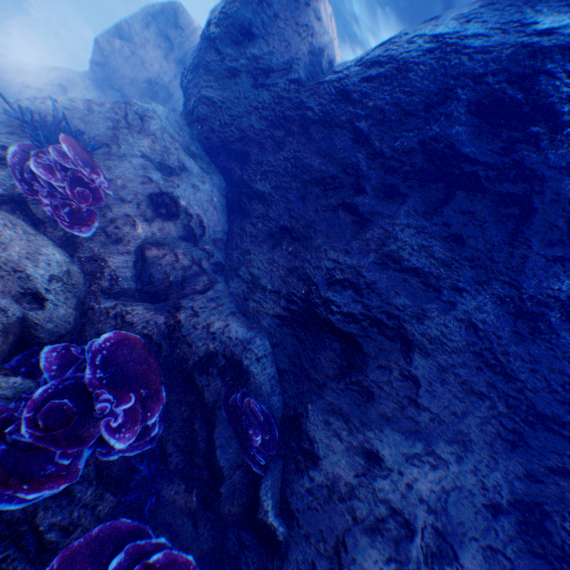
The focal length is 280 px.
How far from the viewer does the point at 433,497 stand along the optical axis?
3.21 meters

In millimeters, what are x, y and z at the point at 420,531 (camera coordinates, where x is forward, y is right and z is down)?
(3025, 1442, 2614)

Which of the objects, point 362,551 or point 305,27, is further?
point 305,27

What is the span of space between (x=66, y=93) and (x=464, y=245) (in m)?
10.9

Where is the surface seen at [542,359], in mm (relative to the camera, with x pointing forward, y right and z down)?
(3480, 3149, 908)

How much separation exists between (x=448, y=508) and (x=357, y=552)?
119cm

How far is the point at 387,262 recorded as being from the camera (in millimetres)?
3979

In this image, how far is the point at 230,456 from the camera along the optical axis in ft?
11.9

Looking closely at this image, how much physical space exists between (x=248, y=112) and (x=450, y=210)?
12.5ft

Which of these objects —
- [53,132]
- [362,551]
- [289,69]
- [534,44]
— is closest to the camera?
[362,551]

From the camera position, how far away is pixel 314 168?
4680mm

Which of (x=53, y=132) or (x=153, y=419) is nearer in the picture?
(x=153, y=419)

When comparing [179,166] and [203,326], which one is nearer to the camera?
[203,326]

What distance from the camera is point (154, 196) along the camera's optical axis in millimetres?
4816

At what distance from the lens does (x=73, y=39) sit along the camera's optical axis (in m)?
19.0

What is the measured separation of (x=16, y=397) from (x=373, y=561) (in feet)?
12.3

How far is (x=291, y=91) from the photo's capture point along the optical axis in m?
4.86

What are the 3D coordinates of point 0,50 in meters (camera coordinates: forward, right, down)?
(13.34, -13.32, -10.98)

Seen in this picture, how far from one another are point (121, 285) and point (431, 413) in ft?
14.7

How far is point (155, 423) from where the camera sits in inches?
131

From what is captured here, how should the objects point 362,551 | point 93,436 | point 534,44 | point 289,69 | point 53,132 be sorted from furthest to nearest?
point 289,69 > point 53,132 > point 534,44 > point 362,551 > point 93,436

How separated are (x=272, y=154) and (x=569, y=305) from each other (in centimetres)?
471

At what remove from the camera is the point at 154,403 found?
10.3 feet
